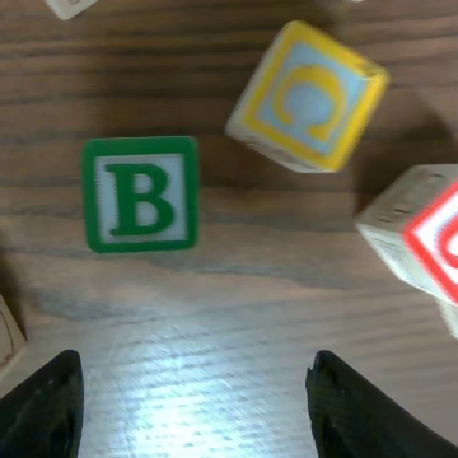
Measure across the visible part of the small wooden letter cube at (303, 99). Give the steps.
True size ≈ 3.2 cm
Edges: (254, 72), (361, 131)
Apparent size = √((361 - 254)² + (131 - 72)²) = 122 px
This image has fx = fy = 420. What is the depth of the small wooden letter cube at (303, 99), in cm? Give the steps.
Depth = focal length × true size / apparent size = 420 × 3.2 / 122 = 11.0 cm
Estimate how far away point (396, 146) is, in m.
0.14
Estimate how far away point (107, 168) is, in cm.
10.7
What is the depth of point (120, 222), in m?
0.11
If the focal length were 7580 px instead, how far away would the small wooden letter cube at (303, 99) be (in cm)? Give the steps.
Depth = focal length × true size / apparent size = 7580 × 3.2 / 122 = 198.8 cm
